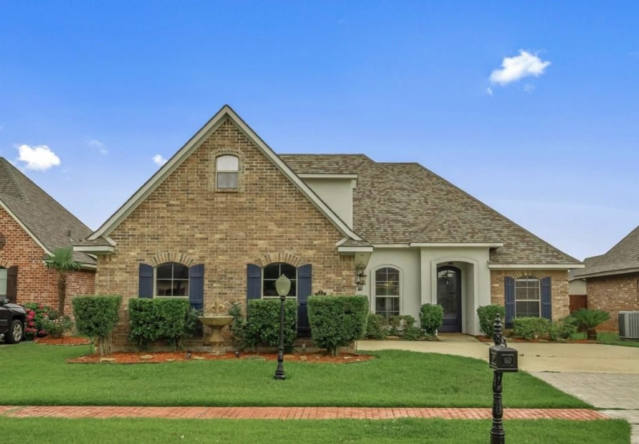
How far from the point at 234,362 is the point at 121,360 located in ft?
8.99

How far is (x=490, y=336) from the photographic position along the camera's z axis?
19297 mm

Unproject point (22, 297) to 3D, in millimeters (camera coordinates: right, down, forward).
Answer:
(-10534, 2686, 20141)

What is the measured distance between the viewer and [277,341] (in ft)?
45.1

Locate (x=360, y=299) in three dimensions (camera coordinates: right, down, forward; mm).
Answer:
(959, 1809, 13344)

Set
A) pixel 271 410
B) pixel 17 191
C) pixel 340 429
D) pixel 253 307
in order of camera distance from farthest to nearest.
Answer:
1. pixel 17 191
2. pixel 253 307
3. pixel 271 410
4. pixel 340 429

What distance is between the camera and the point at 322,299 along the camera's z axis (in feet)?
44.0

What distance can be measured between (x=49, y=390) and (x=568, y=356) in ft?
40.5

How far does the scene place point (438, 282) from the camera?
68.7 ft

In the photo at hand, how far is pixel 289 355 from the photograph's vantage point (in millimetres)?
13773

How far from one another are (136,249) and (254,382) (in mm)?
6050

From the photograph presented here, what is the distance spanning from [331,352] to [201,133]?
6.49 metres

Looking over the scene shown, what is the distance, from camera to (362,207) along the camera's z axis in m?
22.0

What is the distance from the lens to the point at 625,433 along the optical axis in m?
7.04

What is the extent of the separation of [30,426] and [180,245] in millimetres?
7839

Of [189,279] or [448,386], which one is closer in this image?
[448,386]

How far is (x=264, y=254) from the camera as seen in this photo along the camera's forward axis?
1466cm

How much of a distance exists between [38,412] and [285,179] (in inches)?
333

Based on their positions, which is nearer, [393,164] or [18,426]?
[18,426]

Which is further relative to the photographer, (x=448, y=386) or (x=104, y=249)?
(x=104, y=249)

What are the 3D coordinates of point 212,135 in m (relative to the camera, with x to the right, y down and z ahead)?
(-2.82, -2.28, 14.97)

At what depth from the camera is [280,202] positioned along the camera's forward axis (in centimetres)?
1484

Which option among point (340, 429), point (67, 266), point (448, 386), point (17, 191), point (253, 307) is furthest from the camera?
point (17, 191)
